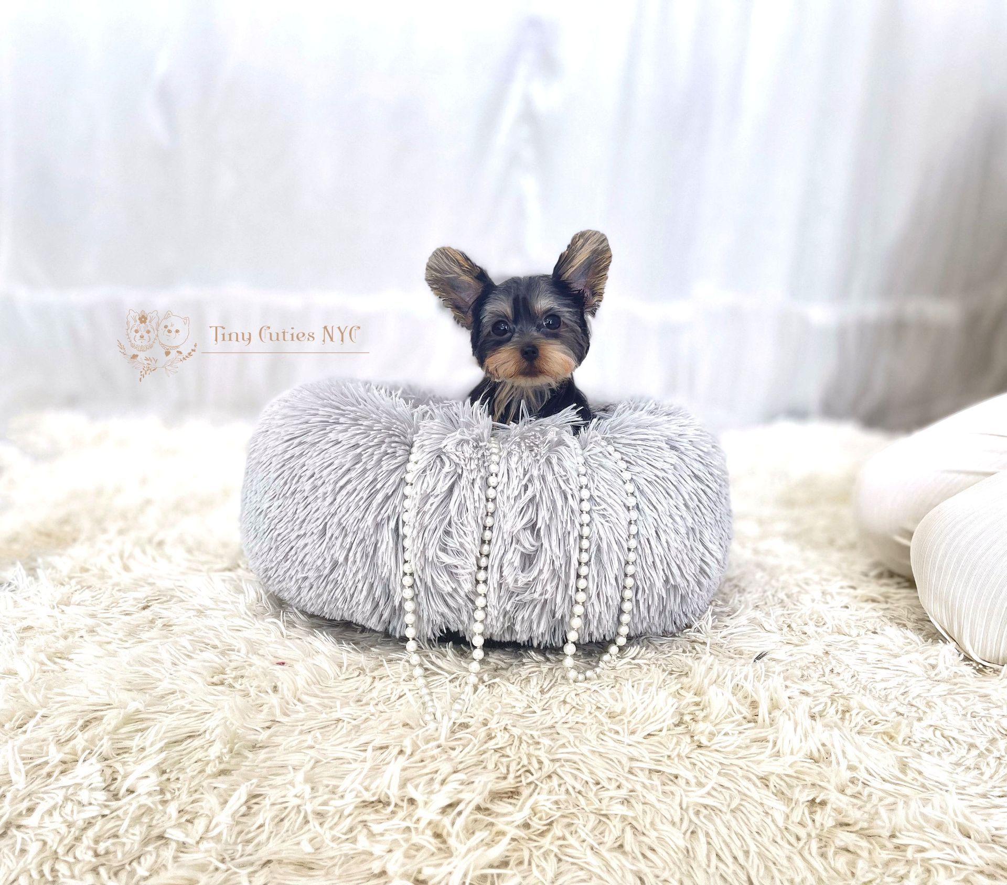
The yorkshire terrier puppy has a depth from the camera of 851 millimeters.
The distance from the yorkshire terrier puppy at (527, 327) to the spot at pixel (709, 648) is 307 millimeters.
From the viewpoint of this photo, the spot at pixel (514, 392) is 888 millimeters away.
Of the spot at pixel (745, 752) and the spot at pixel (709, 648), the one with the larger depth is the spot at pixel (709, 648).
The distance from the camera to the spot at pixel (899, 742) is 765 millimeters.
